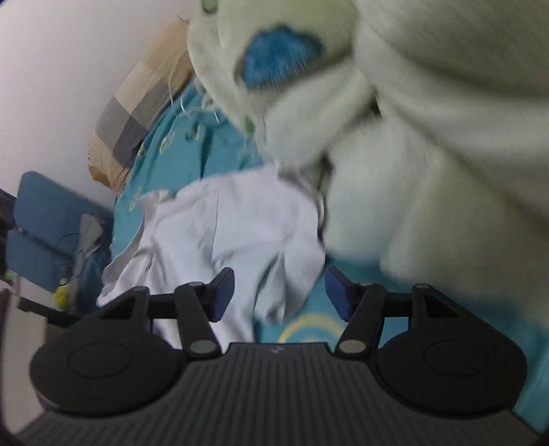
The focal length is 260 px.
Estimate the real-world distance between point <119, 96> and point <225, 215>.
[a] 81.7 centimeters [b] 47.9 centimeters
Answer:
a
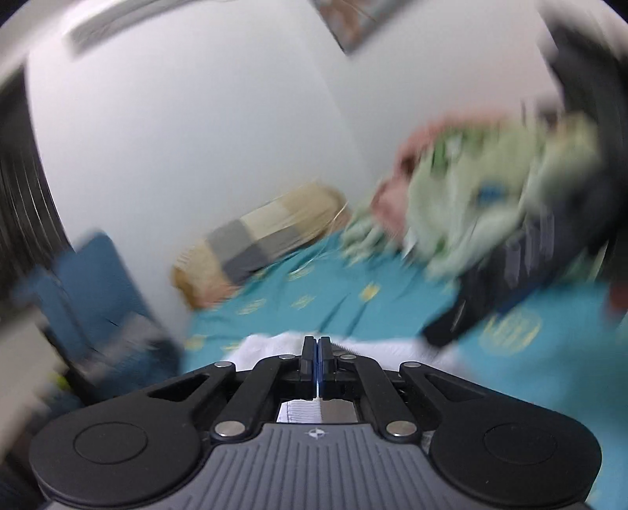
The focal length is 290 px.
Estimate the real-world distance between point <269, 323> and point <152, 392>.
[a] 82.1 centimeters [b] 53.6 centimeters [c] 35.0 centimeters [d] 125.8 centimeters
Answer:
b
